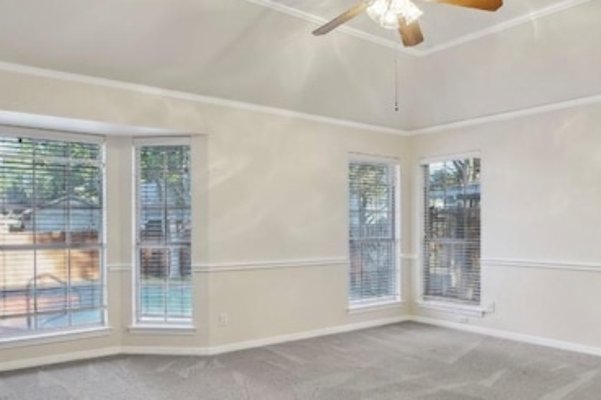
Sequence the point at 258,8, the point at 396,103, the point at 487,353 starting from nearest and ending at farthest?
the point at 258,8 → the point at 487,353 → the point at 396,103

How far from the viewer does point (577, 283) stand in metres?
5.07

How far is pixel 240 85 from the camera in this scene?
507 centimetres

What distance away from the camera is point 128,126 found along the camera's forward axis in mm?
4758

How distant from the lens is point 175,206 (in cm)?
517

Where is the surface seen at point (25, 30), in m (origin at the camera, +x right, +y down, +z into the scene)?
(-2.02, -1.24, 3.88)

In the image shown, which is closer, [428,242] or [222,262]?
[222,262]

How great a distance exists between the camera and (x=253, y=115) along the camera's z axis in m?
5.43

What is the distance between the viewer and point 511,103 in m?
5.52

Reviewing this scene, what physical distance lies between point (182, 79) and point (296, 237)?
2051 millimetres

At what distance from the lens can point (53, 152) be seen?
4.89 m

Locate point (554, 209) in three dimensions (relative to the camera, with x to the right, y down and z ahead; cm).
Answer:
(266, 11, 531)

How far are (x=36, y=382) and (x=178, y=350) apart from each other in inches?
50.7

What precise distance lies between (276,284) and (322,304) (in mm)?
685

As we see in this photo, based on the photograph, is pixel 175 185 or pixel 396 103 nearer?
pixel 175 185

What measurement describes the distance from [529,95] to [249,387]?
4.00 metres

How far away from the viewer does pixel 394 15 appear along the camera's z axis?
3182 mm

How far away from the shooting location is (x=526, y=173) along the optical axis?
218 inches

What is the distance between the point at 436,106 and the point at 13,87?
14.2 ft

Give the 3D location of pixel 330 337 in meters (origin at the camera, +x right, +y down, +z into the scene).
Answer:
(0.34, 1.56, 5.68)

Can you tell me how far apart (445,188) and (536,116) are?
4.72ft

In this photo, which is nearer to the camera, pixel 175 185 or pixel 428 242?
pixel 175 185

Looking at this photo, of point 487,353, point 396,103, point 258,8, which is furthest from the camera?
point 396,103
